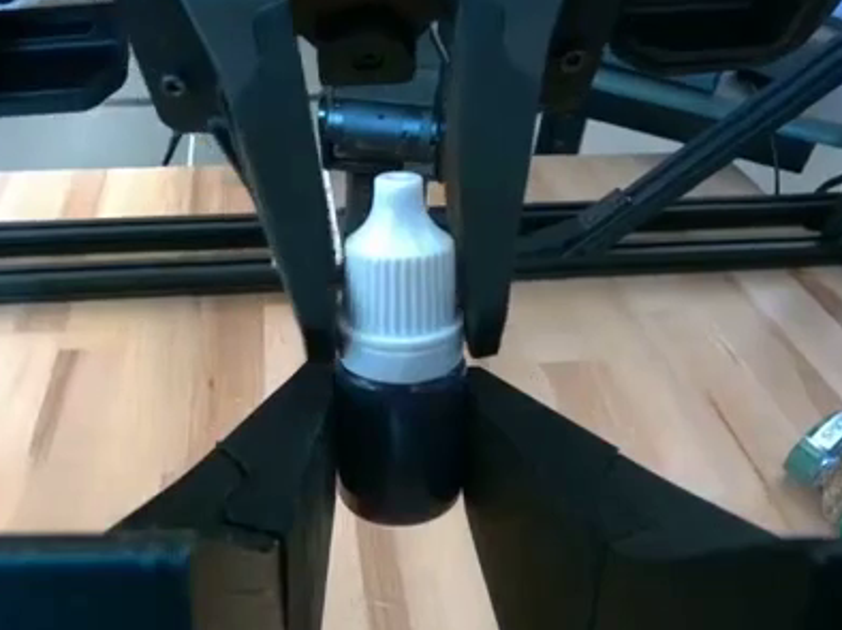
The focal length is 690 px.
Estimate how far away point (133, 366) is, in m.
0.429
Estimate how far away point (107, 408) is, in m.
0.403
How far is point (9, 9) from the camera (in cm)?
13.2
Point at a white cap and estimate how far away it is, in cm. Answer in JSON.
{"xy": [400, 329], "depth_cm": 8.5}
